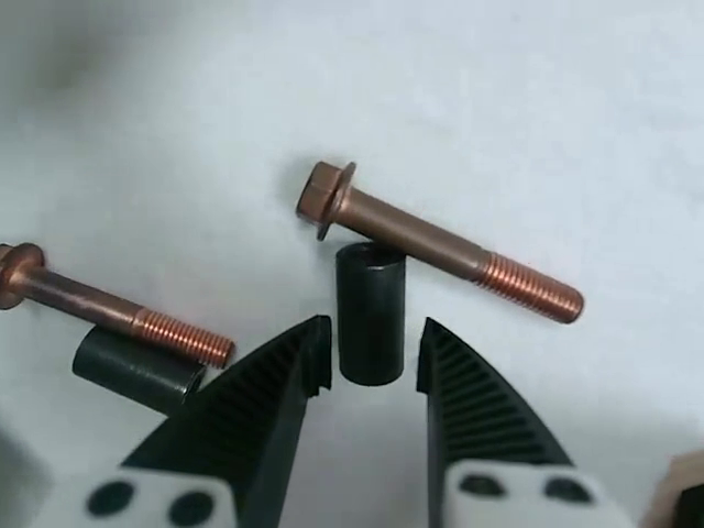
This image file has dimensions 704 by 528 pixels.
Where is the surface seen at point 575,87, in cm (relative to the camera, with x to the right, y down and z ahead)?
(4.7, -3.9, 11.0)

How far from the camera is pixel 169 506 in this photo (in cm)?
7.1

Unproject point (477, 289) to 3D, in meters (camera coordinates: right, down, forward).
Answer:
(0.031, 0.007, 0.131)

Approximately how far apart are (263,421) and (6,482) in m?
0.153

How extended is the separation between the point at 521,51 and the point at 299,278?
7.8cm

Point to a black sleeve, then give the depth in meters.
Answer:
(370, 312), 0.126 meters

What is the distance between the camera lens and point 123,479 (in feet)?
0.252

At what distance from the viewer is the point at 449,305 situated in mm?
134

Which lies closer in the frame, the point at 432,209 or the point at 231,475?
the point at 231,475

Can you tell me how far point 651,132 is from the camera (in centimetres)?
11.1

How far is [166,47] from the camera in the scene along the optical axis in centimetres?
12.0

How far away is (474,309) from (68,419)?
139mm

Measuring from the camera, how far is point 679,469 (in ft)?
0.468

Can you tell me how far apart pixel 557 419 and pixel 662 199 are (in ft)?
0.217

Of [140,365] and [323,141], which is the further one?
[140,365]

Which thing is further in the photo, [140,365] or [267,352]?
[140,365]

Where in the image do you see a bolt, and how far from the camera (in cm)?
(435, 251), 12.1 cm

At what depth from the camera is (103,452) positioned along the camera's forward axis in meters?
0.170

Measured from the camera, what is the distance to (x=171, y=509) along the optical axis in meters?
0.071
